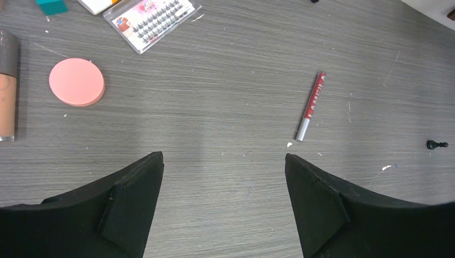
### how much to nudge the hand left or right for the grey cap
(Unit: metres)
0.225 m to the left

### how much to nudge the hand left or right for the pink round compact
(Unit: metres)
0.172 m to the left

### Forward gap along the approach axis between gripper tips and the grey cap, in metres?
approx. 0.126 m

